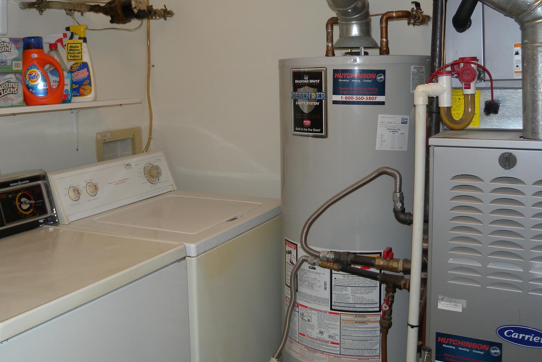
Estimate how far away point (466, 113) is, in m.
1.674
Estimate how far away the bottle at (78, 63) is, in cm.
227.0
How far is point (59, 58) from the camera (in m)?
2.206
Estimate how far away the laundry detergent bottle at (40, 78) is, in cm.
210.3
